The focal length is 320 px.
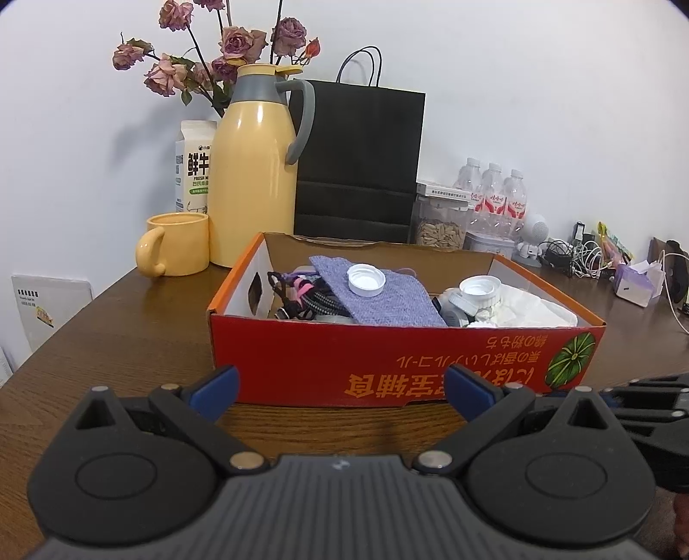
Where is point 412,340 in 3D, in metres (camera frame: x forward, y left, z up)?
(0.195, -0.043, -0.033)

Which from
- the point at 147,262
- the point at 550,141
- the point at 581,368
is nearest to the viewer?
the point at 581,368

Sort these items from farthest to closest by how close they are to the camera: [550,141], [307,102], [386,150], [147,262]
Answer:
[550,141] → [386,150] → [307,102] → [147,262]

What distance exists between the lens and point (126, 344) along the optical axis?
0.251 meters

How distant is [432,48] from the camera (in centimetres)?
57.1

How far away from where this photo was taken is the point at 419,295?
11.05 inches

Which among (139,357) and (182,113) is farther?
(182,113)

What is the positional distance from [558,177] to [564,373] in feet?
2.380

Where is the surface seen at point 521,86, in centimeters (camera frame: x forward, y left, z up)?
(61.0, -45.7, 51.3)

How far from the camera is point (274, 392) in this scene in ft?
0.672

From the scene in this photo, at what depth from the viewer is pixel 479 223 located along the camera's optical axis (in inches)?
26.91

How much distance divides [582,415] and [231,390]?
0.130m

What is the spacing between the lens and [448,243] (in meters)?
0.613

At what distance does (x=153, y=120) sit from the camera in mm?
581

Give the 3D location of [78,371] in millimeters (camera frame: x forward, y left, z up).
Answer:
(200, 228, -72)

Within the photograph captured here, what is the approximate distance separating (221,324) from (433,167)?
2.127 ft

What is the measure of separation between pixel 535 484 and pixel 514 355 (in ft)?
0.630

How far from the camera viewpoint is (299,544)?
37 mm

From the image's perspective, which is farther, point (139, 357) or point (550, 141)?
point (550, 141)

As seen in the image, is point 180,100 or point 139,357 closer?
point 139,357

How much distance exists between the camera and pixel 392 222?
0.604 metres

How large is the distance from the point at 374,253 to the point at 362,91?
0.340m

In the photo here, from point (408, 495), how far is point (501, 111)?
2.762 ft
